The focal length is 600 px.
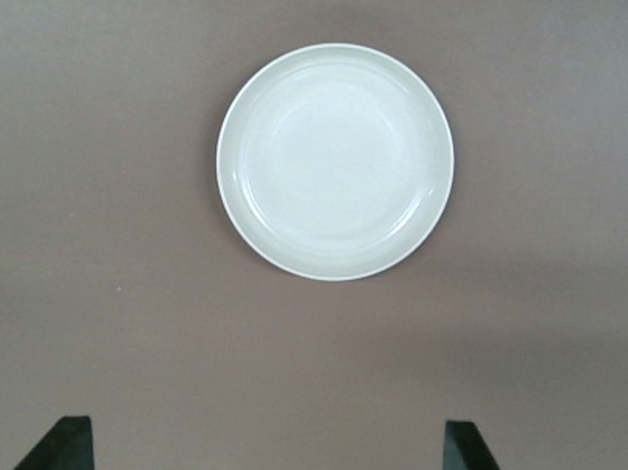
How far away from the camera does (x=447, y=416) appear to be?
573 millimetres

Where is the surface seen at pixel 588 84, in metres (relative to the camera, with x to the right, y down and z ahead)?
(0.238, -0.131, 0.513)

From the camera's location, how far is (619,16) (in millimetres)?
502

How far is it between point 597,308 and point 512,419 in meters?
0.13

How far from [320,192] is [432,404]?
22.9cm

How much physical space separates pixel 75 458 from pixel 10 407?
49.1cm

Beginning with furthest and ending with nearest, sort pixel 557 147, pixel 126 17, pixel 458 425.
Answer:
1. pixel 557 147
2. pixel 126 17
3. pixel 458 425

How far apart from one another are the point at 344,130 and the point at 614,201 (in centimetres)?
25.3

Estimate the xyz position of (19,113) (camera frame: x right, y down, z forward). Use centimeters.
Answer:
(-25.2, -10.4, 50.7)

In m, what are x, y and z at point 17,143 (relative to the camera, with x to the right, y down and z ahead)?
(-0.256, -0.080, 0.512)

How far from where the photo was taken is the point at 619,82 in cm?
51.4

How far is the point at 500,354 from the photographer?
0.56 meters

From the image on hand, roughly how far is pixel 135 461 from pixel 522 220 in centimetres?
42.7

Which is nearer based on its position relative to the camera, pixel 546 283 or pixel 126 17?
pixel 126 17

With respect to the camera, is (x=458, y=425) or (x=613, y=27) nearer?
(x=458, y=425)

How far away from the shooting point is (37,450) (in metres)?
0.13

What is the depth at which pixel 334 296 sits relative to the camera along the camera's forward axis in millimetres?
547

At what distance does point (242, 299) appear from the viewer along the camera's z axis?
21.48 inches

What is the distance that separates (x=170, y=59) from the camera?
50.1 cm

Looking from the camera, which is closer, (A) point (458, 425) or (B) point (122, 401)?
(A) point (458, 425)

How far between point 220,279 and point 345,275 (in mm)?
113

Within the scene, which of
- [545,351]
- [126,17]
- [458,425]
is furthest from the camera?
[545,351]

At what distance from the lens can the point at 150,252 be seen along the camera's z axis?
21.06 inches
